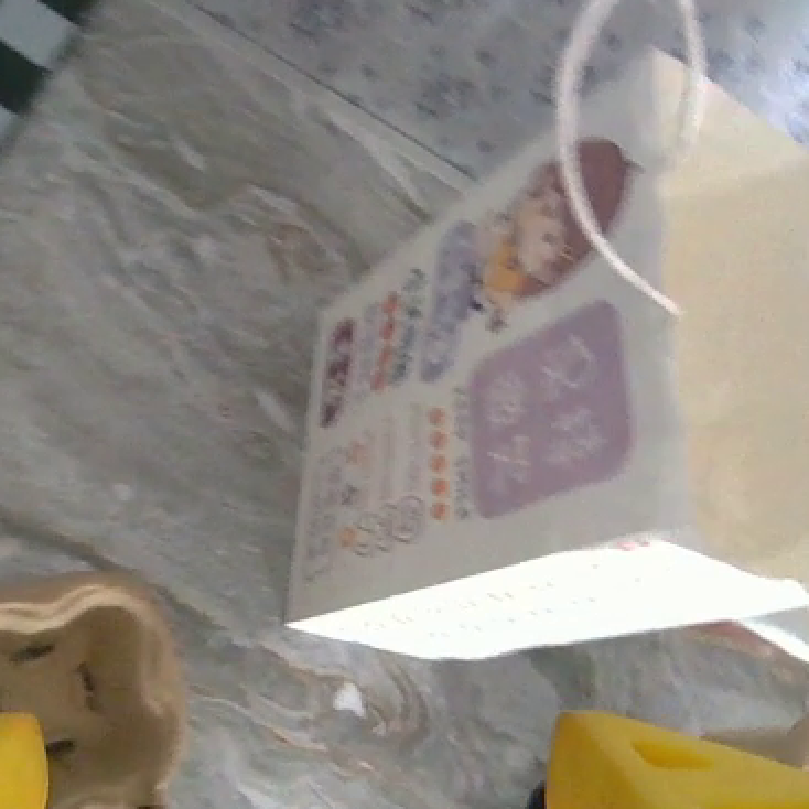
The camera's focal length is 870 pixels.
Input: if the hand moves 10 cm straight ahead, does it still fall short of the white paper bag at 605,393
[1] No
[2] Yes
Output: [2] Yes
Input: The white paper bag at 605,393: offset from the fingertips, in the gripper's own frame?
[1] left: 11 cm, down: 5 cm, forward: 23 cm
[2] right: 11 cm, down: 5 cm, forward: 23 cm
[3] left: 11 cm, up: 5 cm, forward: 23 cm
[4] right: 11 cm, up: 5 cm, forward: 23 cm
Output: [2] right: 11 cm, down: 5 cm, forward: 23 cm
